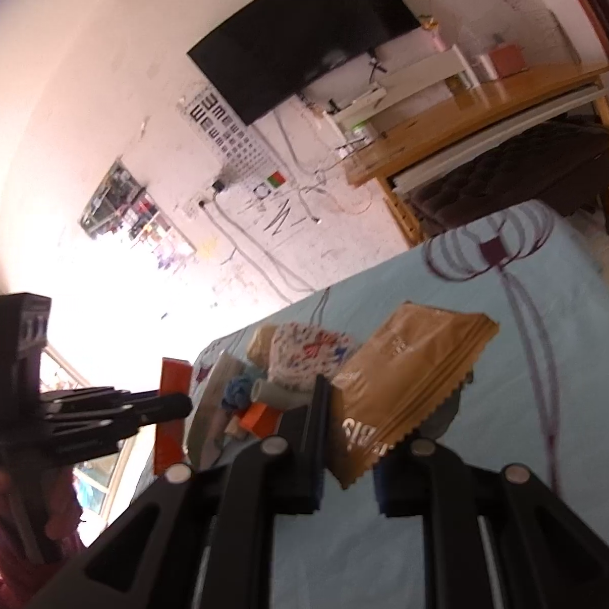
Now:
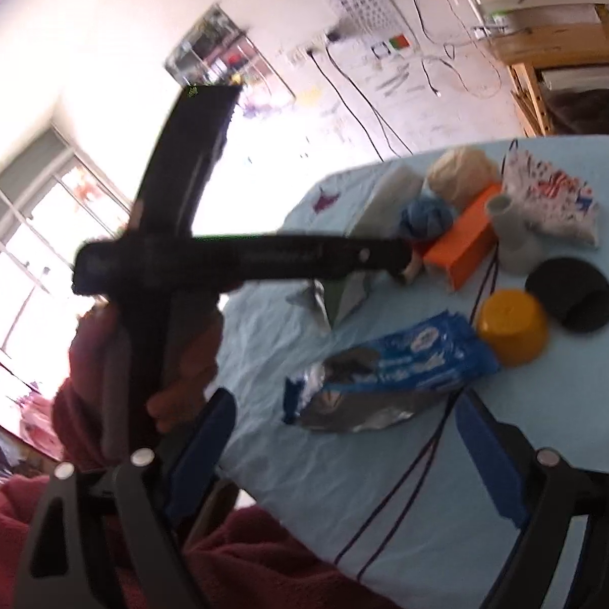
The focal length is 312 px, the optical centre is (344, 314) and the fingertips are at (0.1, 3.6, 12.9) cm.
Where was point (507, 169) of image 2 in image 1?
[272, 347]
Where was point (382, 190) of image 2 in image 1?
[214, 373]
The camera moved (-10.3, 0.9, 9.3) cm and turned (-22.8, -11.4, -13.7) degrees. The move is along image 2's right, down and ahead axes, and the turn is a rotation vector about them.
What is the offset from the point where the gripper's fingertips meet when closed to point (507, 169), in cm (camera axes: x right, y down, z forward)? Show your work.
Match in image 1: (272, 347)
Lens distortion: too large to triangulate
Depth ≈ 17.3 cm
Right of the camera ≈ 11.0 cm
Down from the camera ≈ -9.8 cm
From the fingertips = (right, down, depth) - fingertips = (11.0, -9.8, 17.3) - (0.1, 3.6, 12.9) = (10.9, -13.4, 4.4) cm
Would closing now pinch that exact spot? no
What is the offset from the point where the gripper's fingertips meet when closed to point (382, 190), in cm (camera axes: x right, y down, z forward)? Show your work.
Match in image 1: (214, 373)
Lens distortion: too large to triangulate
Depth ≈ 21.9 cm
Right of the camera ≈ 2.8 cm
Down from the camera ≈ -9.3 cm
From the fingertips = (right, down, depth) - fingertips = (2.8, -9.3, 21.9) - (0.1, 3.6, 12.9) = (2.7, -12.9, 9.0) cm
Would closing now pinch that exact spot? no
